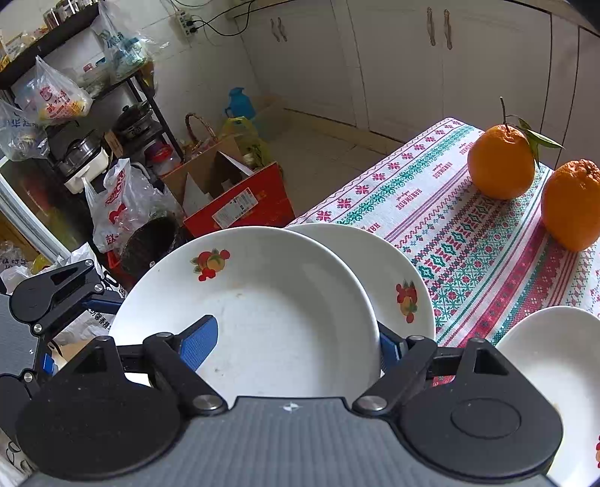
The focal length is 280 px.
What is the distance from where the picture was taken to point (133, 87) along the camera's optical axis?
1.10 meters

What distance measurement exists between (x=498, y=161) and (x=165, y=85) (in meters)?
1.62

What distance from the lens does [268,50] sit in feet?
4.12

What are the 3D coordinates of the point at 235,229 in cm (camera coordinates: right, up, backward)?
(-3.6, 1.8, -18.0)

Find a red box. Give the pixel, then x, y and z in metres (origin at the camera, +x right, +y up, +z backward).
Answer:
(240, 202), at (-0.141, 0.154, -0.767)

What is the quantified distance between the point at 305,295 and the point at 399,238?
0.444 feet

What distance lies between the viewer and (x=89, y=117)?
1.05m

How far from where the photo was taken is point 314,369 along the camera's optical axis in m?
0.14

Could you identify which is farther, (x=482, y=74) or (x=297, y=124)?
(x=297, y=124)

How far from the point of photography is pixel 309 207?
45.16 inches

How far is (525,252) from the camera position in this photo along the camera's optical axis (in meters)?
0.20

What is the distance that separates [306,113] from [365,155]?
46.6 centimetres

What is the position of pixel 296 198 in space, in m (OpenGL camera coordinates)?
(0.024, 0.259, -1.209)

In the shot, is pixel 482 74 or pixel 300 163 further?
pixel 300 163

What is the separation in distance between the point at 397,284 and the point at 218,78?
1.68 metres

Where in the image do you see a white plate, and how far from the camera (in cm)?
(281, 318), 16.2 cm

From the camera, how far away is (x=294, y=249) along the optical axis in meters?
0.16

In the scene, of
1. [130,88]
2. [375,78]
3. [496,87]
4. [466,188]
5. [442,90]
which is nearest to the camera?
[466,188]

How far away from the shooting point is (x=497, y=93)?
0.58m
